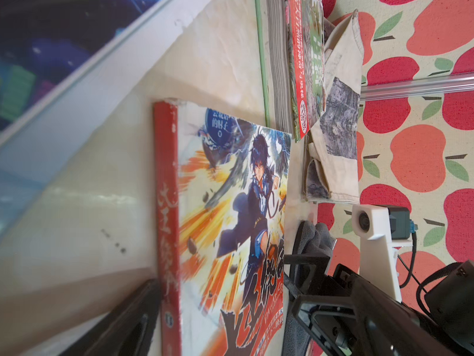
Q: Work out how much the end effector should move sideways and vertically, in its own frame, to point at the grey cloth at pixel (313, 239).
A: It's 11.2 centimeters to the right and 19.1 centimeters down in the gripper's frame.
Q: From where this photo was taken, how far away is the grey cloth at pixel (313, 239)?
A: About 38.6 centimeters.
